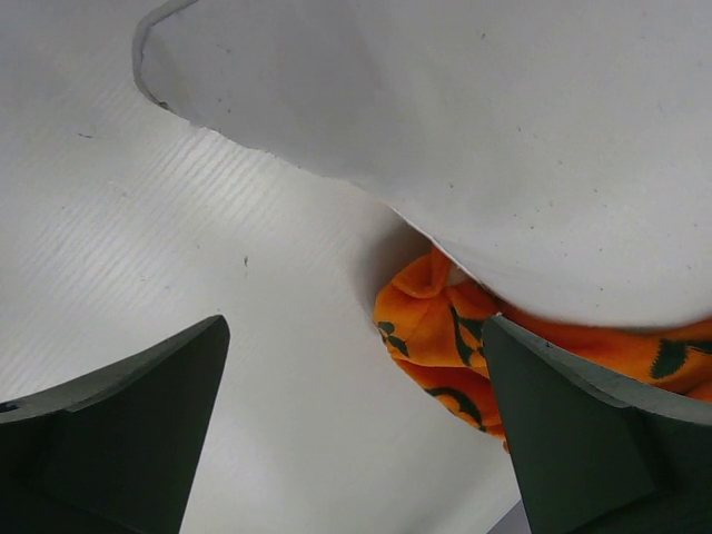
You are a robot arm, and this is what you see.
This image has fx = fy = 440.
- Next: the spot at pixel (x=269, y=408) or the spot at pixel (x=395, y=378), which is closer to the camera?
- The spot at pixel (x=269, y=408)
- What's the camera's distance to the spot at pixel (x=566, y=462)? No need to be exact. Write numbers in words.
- Nine centimetres
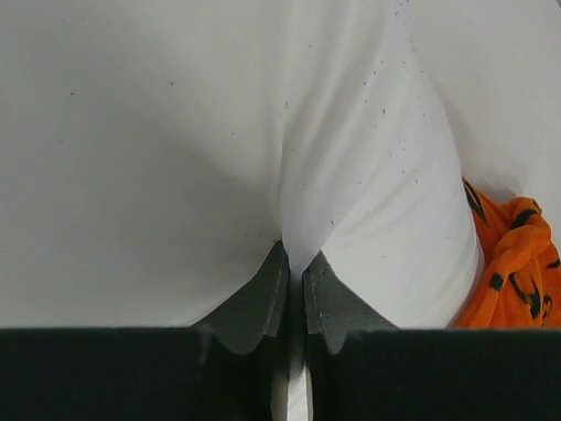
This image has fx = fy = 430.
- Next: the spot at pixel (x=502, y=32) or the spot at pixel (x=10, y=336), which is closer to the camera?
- The spot at pixel (x=10, y=336)
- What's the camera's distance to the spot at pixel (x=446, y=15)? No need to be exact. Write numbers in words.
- Forty-four centimetres
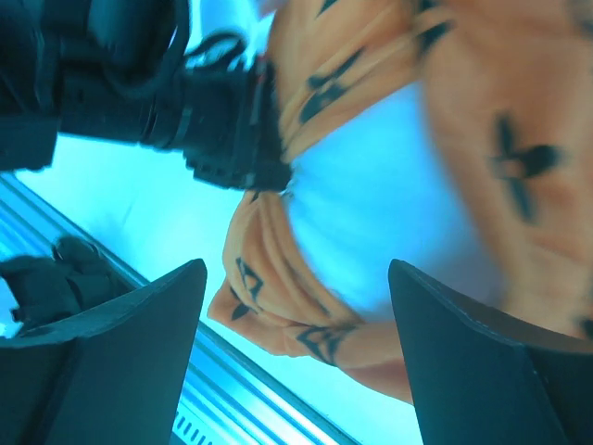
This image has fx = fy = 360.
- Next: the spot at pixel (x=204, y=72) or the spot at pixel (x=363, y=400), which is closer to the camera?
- The spot at pixel (x=204, y=72)
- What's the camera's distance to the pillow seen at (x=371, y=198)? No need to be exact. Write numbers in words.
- Twenty-eight centimetres
